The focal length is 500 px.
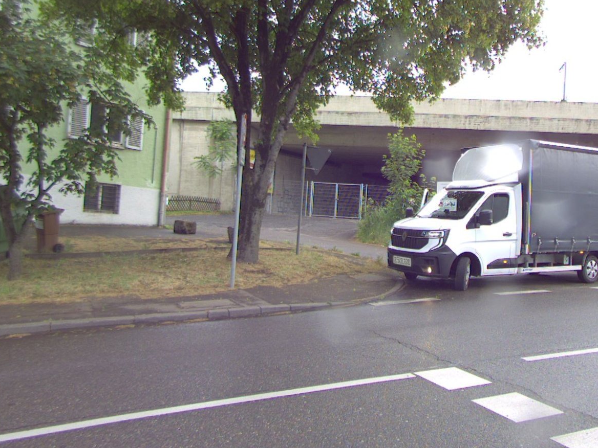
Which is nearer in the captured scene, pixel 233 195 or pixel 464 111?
pixel 233 195

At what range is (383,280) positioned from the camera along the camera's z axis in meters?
10.7

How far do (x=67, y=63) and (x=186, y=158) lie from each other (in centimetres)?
2669

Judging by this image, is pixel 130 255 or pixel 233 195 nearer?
pixel 233 195

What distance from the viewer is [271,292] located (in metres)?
8.91

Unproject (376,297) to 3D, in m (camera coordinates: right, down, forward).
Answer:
(1.42, 1.29, 9.17)

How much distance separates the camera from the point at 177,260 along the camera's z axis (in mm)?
11165

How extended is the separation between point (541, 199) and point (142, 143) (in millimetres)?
13311

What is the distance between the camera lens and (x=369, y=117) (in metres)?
30.2

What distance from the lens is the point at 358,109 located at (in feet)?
99.5

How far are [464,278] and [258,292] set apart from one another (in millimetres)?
4621

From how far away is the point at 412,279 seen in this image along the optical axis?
1112 cm

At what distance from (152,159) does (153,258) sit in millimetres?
8173

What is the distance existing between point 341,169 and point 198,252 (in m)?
34.0

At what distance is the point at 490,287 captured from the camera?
34.4ft

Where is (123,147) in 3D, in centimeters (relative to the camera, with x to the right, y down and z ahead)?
(-592, -252, 1777)

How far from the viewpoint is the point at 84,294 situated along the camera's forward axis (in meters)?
8.54

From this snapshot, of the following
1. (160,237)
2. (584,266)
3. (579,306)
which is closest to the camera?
(579,306)

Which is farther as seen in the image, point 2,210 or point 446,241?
point 446,241

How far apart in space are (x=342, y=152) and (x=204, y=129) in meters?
11.3

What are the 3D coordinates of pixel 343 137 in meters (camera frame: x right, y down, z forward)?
(3.02, -5.50, 33.19)

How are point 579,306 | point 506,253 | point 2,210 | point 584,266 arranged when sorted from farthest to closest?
point 584,266 → point 506,253 → point 2,210 → point 579,306

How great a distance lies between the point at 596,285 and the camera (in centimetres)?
1080
